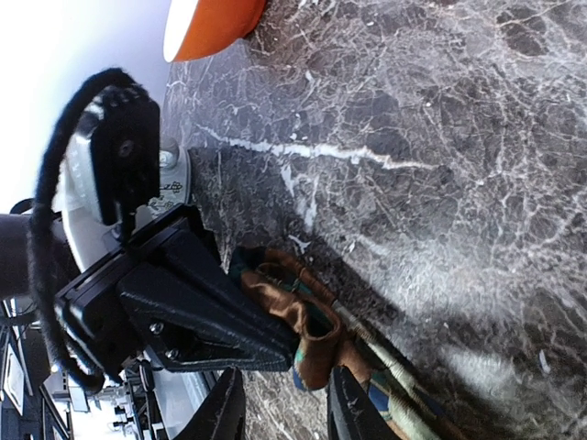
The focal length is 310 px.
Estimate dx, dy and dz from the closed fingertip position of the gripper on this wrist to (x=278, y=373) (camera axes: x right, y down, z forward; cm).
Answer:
(-0.4, 4.1, 8.2)

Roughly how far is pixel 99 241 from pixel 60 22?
0.539 metres

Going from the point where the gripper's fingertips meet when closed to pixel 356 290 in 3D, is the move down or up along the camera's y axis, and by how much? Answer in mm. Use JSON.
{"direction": "up", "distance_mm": 23}

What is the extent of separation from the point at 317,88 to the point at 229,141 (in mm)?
111

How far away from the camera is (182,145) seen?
1.212ft

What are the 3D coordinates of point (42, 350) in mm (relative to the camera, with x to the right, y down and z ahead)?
(-779, 418, 741)

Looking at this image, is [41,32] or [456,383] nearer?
[456,383]

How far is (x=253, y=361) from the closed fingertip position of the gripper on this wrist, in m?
0.036

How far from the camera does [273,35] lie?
0.184 metres

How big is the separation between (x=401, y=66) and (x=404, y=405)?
123mm

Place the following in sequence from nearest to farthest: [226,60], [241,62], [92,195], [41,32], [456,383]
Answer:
1. [456,383]
2. [92,195]
3. [241,62]
4. [226,60]
5. [41,32]

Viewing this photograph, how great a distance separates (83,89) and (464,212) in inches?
5.34

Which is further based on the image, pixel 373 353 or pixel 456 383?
pixel 373 353

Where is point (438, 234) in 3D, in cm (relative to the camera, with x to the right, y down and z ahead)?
(5.0, 0.4, 9.3)

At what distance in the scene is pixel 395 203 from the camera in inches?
4.27

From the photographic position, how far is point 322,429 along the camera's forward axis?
0.453ft

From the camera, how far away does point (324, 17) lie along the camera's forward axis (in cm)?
14.0

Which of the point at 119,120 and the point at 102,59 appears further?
the point at 102,59

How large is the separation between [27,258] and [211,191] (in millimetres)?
166

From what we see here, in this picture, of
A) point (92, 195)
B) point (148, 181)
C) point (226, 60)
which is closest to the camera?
point (92, 195)

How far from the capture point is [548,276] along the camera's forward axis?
6.2 cm

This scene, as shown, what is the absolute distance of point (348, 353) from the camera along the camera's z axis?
11.2 cm

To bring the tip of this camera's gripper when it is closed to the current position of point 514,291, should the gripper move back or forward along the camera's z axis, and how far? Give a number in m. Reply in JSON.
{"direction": "back", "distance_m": 0.023}

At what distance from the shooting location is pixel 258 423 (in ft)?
0.653

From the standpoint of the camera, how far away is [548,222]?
62 mm

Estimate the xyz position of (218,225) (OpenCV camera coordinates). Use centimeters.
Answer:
(-5.5, 0.4, 25.7)
